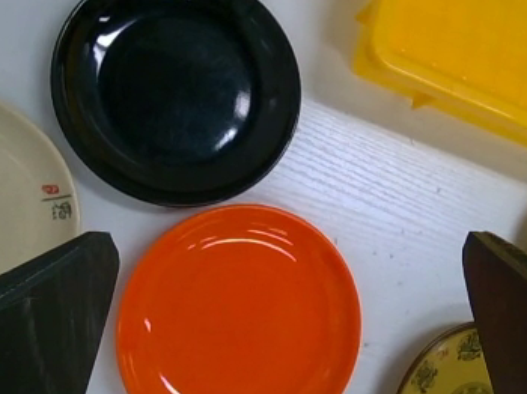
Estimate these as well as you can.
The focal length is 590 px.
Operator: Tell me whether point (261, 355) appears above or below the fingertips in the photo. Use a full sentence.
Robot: In the photo, point (261, 355) is below the fingertips.
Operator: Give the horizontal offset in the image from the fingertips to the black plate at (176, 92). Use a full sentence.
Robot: For the fingers to line up with the black plate at (176, 92), the hand should shift 0.076 m to the left.
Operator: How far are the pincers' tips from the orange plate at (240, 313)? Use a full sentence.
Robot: The Euclidean distance from the gripper fingertips to the orange plate at (240, 313) is 0.230 m.
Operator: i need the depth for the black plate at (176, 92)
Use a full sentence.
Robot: The black plate at (176, 92) has a depth from the camera of 0.365 m.
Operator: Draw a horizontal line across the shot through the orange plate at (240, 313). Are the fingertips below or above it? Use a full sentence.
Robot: The fingertips appear above the orange plate at (240, 313) in the shot.
